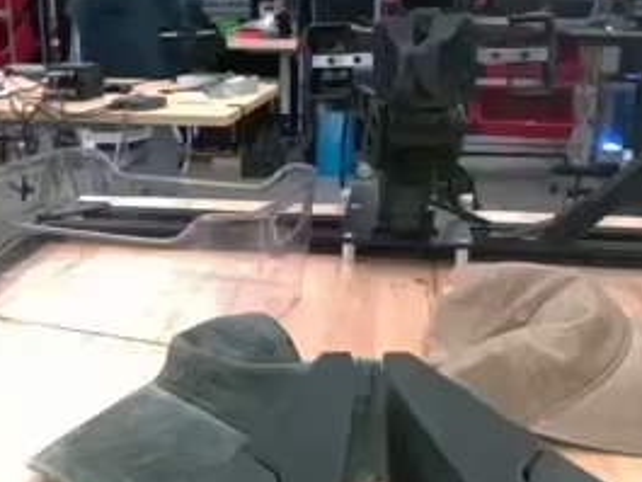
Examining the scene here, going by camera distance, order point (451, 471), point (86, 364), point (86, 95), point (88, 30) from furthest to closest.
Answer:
point (88, 30)
point (86, 95)
point (86, 364)
point (451, 471)

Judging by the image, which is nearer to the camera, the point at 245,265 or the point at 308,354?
the point at 308,354

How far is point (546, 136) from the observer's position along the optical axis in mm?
4427

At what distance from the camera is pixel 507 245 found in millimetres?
759

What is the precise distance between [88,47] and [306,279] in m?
2.52

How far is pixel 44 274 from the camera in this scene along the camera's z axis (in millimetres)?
682

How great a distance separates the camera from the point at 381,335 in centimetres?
59.6

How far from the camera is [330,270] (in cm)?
72.8

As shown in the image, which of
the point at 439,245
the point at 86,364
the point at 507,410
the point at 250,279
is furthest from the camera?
the point at 439,245

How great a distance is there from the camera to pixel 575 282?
1.712 feet

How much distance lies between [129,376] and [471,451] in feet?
1.56

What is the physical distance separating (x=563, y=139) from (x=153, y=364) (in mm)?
4173

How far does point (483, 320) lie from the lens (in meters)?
0.56

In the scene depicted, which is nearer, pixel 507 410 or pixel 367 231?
pixel 507 410

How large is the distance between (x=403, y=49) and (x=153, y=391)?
28.9 centimetres

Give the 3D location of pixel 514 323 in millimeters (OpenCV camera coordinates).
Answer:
(133, 57, 544)

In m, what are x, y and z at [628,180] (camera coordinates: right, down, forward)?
(0.288, -0.057, 0.744)

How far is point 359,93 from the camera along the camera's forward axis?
64.5cm

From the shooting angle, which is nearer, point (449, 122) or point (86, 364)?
point (86, 364)

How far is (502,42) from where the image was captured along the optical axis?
1.882ft

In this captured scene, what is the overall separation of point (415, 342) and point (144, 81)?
2.16 metres

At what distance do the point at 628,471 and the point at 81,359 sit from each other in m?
0.36

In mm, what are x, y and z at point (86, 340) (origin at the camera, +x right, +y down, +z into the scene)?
(-174, 73, 574)
